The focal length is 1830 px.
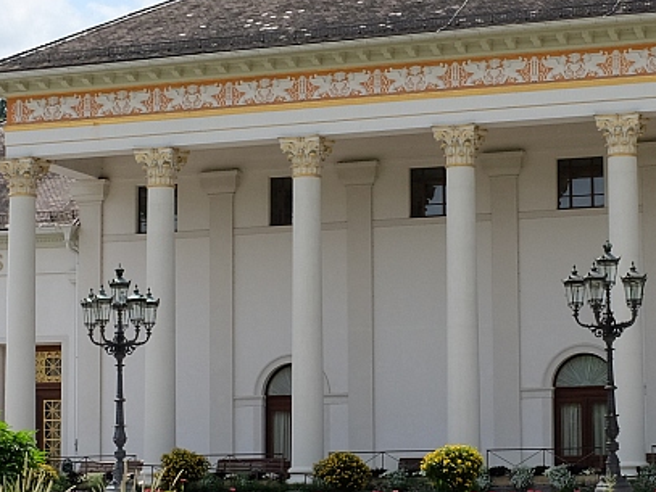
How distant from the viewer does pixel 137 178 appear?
41979 millimetres

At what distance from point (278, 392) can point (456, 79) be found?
352 inches

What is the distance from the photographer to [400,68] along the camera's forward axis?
3640 centimetres

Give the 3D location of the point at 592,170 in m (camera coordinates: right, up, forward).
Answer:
(5.63, 1.62, 38.70)

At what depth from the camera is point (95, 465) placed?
38896 millimetres

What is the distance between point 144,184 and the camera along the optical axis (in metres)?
42.2

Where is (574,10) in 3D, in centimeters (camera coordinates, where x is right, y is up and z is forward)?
(472, 450, 3489)

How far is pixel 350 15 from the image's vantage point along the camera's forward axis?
37.5 metres

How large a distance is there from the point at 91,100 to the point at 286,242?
5392 mm

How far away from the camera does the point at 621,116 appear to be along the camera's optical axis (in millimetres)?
34690

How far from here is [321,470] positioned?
3352cm

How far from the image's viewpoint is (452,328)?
1407 inches

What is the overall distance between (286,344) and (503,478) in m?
7.53

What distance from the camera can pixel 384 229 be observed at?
132 ft

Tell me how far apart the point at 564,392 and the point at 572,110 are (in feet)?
22.0

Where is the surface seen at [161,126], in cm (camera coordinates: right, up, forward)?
(-343, 247, 3823)

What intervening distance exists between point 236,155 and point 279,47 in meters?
4.35

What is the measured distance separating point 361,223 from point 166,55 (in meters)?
6.01
